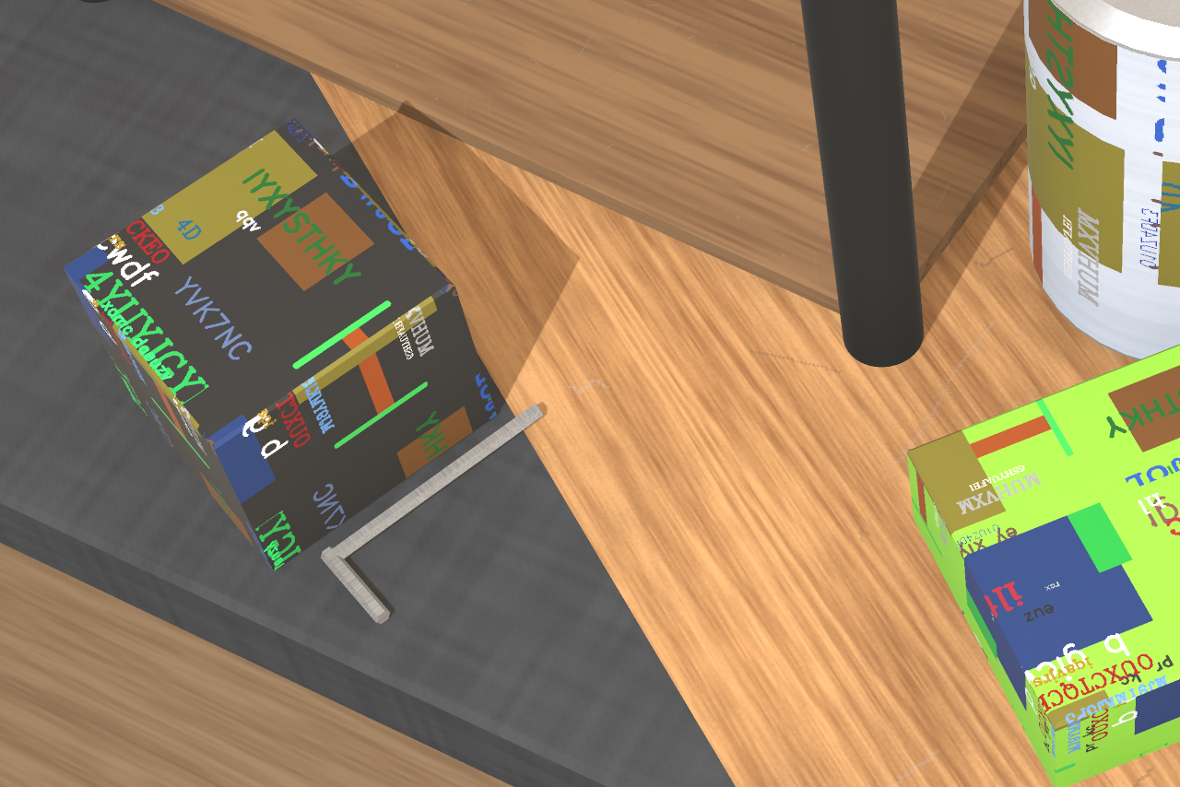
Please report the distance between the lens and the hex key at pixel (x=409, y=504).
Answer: About 0.59 metres.
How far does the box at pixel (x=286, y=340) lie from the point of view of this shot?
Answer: About 0.56 metres.
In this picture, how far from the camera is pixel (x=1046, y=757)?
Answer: About 0.53 metres.
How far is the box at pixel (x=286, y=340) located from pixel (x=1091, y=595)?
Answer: About 0.18 metres.
